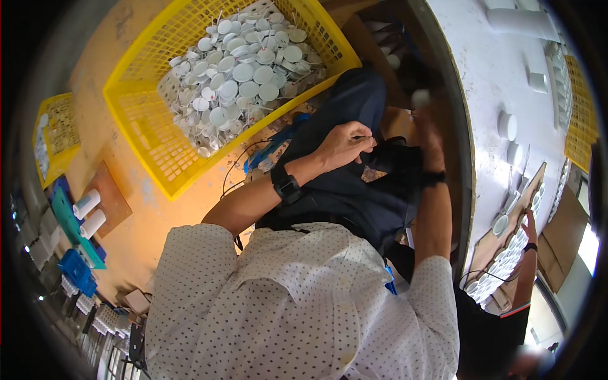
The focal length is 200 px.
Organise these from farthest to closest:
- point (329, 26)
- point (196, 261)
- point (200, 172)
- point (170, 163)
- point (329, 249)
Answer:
1. point (170, 163)
2. point (200, 172)
3. point (329, 26)
4. point (329, 249)
5. point (196, 261)

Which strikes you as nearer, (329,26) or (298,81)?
(329,26)

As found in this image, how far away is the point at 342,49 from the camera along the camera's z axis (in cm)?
47.5

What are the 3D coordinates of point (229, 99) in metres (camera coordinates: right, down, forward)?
(-0.283, -0.314, 0.609)

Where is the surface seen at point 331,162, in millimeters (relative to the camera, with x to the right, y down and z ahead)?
(38, -39, 312)

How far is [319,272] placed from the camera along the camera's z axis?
22.8cm

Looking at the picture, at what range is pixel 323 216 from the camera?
0.37 metres

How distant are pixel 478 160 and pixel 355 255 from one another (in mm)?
322

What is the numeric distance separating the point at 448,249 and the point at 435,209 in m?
0.08

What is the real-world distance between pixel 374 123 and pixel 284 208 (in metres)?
0.27

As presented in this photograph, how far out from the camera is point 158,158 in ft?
1.94

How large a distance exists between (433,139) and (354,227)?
10.67 inches

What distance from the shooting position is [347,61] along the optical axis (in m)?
0.51

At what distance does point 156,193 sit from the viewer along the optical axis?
100.9 centimetres

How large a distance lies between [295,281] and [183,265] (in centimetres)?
14.0

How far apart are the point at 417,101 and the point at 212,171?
101.1cm

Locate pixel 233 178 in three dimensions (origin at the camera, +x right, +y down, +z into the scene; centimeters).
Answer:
(-40.7, -4.8, 100.2)

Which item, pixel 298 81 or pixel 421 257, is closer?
pixel 421 257

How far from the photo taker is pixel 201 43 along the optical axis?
601 millimetres

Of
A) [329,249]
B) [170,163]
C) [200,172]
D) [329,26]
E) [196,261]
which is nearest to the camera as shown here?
[196,261]

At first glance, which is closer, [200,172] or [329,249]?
[329,249]

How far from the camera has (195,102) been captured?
2.031 feet

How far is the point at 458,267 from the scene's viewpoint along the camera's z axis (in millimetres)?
511
